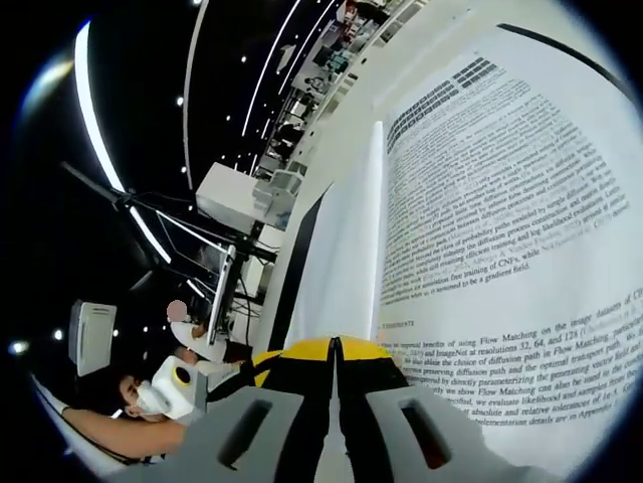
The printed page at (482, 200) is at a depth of 72 millimeters.
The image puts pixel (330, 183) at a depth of 363 millimeters.
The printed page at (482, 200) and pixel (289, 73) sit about 6422 millimeters from each other.
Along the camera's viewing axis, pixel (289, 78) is 4410 millimeters out.
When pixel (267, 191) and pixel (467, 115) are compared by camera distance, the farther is pixel (267, 191).
